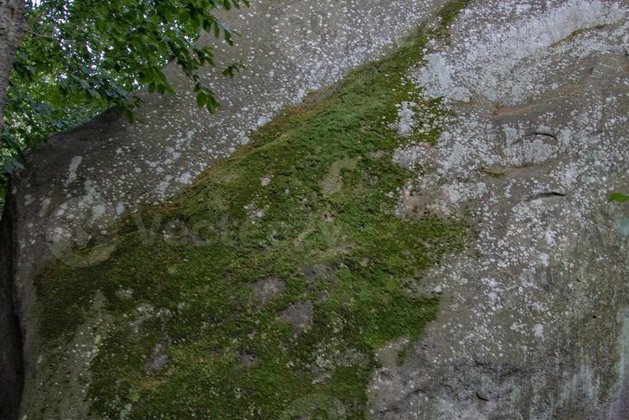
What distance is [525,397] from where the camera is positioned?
382 centimetres

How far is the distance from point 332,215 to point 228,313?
76 cm

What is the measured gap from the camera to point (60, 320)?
421cm

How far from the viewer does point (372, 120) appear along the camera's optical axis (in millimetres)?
4710

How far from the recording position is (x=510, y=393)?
12.5 ft

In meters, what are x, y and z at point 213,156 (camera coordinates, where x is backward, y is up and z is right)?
(-4.73, 0.30, -0.56)

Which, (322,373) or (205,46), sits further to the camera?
(205,46)

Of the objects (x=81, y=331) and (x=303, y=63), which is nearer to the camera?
(x=81, y=331)

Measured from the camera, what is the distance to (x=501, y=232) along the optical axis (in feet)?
13.8

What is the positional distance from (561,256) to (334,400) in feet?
4.51

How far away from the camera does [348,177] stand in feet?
14.8

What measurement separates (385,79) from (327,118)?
1.49 feet

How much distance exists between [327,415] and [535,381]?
3.31 ft

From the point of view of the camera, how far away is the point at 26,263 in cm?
444

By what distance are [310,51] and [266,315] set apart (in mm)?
1838

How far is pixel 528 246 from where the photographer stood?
4.16 meters

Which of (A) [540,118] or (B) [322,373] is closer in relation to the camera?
(B) [322,373]

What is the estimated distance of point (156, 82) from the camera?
15.5 ft

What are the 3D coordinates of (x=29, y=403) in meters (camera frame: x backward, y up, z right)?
(-4.02, -0.93, -1.36)

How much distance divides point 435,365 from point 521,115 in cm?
164

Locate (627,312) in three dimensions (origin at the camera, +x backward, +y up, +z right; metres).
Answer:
(-4.05, -0.52, 1.58)
